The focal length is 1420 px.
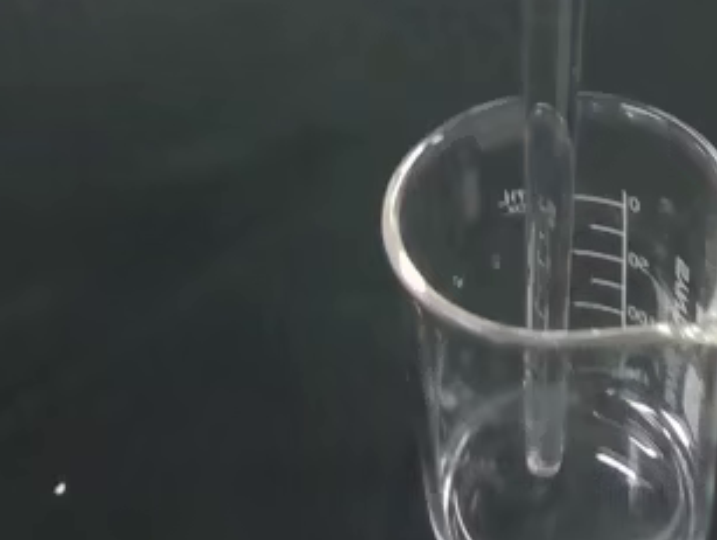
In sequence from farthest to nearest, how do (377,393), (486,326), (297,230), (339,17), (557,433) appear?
(339,17), (297,230), (377,393), (557,433), (486,326)

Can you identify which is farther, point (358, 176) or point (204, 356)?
point (358, 176)

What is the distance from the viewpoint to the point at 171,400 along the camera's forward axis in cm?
36.9

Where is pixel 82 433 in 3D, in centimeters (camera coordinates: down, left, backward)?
(4.1, 6.9, -36.6)

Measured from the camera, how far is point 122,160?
436 millimetres

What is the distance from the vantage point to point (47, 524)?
1.143 feet

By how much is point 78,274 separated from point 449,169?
154 mm

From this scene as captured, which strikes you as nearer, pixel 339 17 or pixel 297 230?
pixel 297 230

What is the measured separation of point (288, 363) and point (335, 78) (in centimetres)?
11.6

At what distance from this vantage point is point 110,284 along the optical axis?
40.0 centimetres

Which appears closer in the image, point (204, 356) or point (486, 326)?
point (486, 326)

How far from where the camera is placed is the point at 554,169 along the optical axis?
297mm

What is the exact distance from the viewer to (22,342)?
0.389 meters

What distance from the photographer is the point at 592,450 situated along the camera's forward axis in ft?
1.089

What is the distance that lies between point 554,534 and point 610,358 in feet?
0.284

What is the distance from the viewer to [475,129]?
28.6cm

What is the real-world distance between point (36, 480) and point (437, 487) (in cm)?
10.1

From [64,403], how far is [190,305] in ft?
0.139

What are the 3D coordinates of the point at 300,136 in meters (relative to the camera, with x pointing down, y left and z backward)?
(-0.041, 0.018, -0.434)

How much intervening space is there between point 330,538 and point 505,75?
17.2 cm

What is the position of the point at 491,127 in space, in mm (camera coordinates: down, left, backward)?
(-29, -27, -288)

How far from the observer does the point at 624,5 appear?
462mm

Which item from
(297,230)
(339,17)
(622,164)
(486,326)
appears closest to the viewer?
(486,326)
